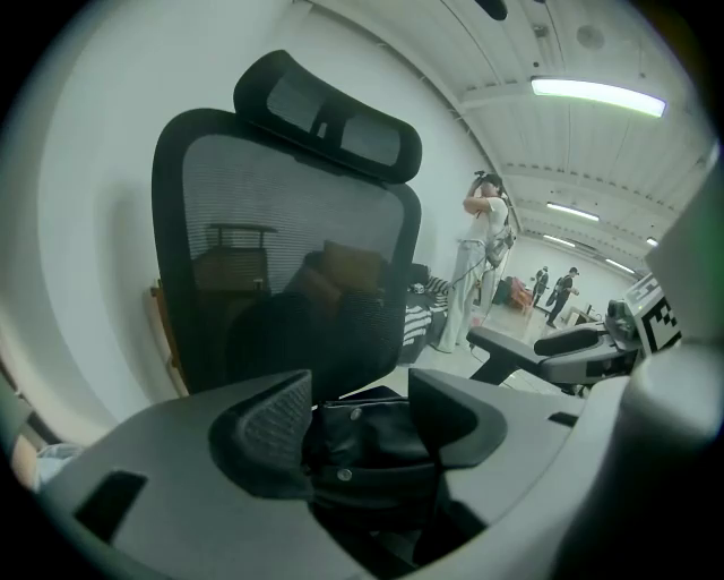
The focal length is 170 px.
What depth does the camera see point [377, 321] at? 385 millimeters
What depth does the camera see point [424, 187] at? 1744 millimeters
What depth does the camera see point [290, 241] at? 254 millimeters
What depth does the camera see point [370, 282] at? 361 millimeters
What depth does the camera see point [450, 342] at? 1477 millimeters
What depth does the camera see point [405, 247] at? 418 millimeters
